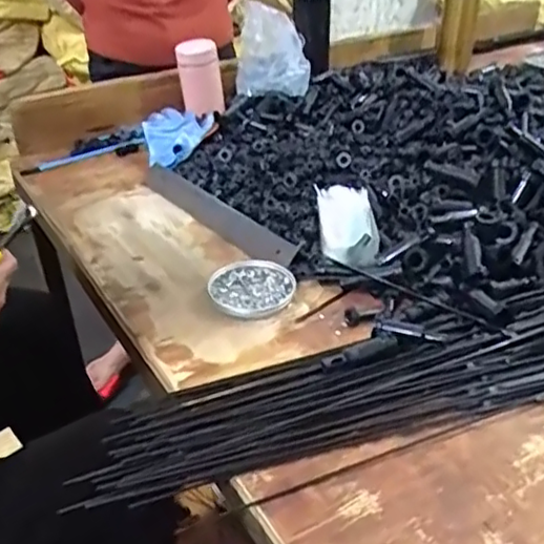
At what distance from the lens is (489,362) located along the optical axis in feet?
1.88

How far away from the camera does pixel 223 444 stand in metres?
0.52

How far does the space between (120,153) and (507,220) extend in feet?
1.95

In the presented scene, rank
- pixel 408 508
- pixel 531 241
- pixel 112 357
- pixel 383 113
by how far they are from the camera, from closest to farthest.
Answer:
pixel 408 508
pixel 531 241
pixel 383 113
pixel 112 357

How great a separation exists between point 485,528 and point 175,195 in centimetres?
56.3

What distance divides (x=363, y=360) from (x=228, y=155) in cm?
43.8

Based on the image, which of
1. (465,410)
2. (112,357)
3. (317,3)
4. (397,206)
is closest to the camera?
(465,410)

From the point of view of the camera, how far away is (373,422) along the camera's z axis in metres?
0.53

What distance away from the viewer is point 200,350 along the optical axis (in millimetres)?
627

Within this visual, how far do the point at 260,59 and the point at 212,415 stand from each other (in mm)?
749

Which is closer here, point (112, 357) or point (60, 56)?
point (112, 357)

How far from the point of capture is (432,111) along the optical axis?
2.991 feet

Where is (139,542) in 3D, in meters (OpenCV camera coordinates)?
(-0.235, 0.478, 1.152)

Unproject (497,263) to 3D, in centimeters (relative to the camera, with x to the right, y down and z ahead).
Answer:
(22.4, -0.9, 66.7)

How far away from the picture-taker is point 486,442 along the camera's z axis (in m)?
0.52

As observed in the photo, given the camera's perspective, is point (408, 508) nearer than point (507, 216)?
Yes

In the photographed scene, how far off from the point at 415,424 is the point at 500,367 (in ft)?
0.32

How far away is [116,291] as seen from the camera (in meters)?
0.70

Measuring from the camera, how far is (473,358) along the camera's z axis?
0.57 m

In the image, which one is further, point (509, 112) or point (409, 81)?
point (409, 81)

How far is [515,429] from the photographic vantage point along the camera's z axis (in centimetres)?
53.2

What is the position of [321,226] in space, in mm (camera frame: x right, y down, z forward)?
(56, -52, 756)

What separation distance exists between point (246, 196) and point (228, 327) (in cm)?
24.1
